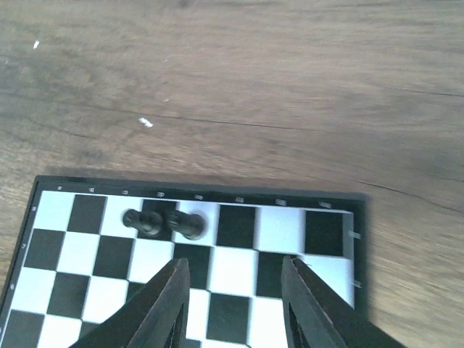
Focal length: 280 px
pointing line of jaws within 0.047 m of the small black pawn at (147, 222) Answer: no
left or right for the board at (80, 264) Answer: Left, that's it.
What's the remaining forward stroke to the board at (80, 264)? Answer: It's 0.098 m.
